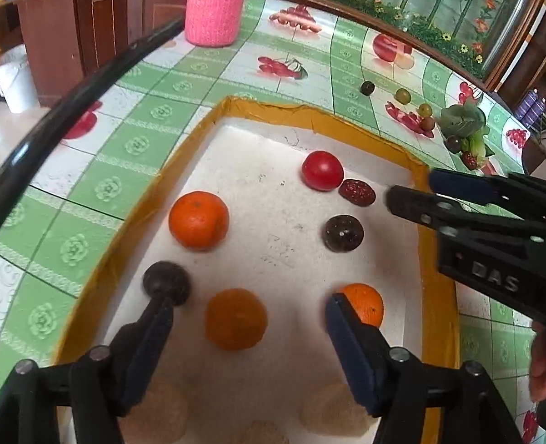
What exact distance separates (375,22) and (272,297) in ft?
3.905

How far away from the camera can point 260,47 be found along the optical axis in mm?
353

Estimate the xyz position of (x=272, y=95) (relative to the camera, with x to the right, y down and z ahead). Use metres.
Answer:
(0.002, -0.135, 0.278)

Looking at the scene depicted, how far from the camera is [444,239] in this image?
9.6cm

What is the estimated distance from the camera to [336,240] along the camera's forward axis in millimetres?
180

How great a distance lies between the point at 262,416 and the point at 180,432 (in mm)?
50

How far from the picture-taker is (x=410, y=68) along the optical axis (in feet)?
1.401

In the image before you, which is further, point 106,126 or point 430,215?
point 106,126

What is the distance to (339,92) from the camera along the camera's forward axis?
0.327 meters

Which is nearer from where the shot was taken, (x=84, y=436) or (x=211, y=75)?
(x=84, y=436)

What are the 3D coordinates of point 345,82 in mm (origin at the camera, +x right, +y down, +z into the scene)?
(107, -198, 354)

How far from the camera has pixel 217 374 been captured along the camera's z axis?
5.08 inches

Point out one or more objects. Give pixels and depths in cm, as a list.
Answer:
- red tomato [322, 170]: 20.0 cm

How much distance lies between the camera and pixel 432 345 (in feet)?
0.451

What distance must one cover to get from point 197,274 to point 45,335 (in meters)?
0.102

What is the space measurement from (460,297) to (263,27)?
1.585 feet

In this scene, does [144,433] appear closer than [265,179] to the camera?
Yes

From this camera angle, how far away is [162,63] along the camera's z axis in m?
0.272
